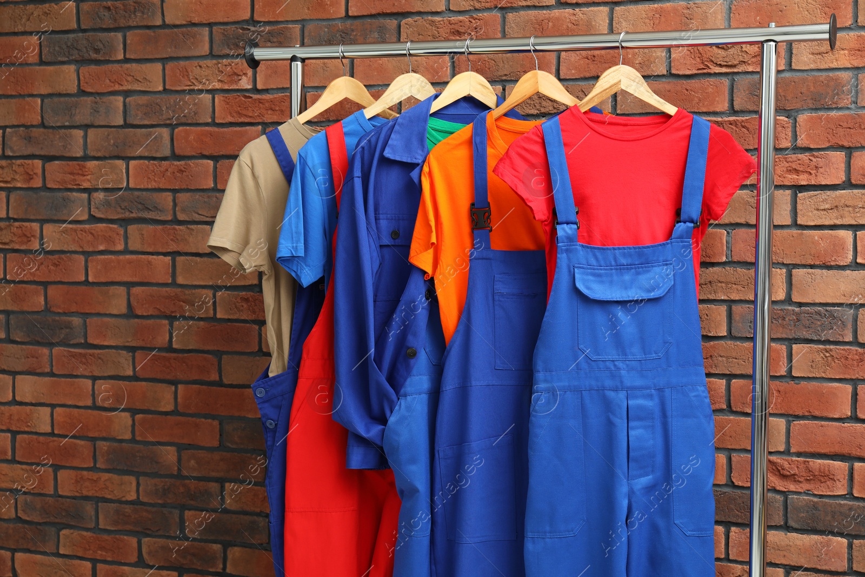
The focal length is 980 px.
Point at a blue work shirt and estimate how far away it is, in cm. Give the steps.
Position in the image: (380, 271)
Edges: (354, 468), (408, 110)
Span in pixels = √((408 − 354)² + (468 − 110)²) = 362 px
Real span ≈ 72.2 cm
Depth = focal length × real span ÷ span in pixels = 980 × 72.2 ÷ 362 = 195.5 cm
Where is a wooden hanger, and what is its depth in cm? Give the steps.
Position in the image: (340, 95)
Edges: (298, 115), (366, 88)
Span in pixels = √((366 − 298)² + (115 − 88)²) = 73 px
Real span ≈ 16.2 cm
Depth = focal length × real span ÷ span in pixels = 980 × 16.2 ÷ 73 = 217.5 cm
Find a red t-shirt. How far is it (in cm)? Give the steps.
Position in the image: (625, 177)
Edges: (493, 171), (755, 168)
Span in pixels = √((755 − 493)² + (171 − 168)²) = 262 px
Real span ≈ 50.1 cm
Depth = focal length × real span ÷ span in pixels = 980 × 50.1 ÷ 262 = 187.4 cm
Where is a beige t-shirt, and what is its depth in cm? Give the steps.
Position in the image: (261, 229)
Edges: (258, 138), (270, 375)
Span in pixels = √((270 − 258)² + (375 − 138)²) = 237 px
Real span ≈ 49.8 cm
Depth = focal length × real span ÷ span in pixels = 980 × 49.8 ÷ 237 = 205.9 cm
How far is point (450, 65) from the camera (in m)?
2.533
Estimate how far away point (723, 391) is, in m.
2.420
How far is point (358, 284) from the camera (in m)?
1.953
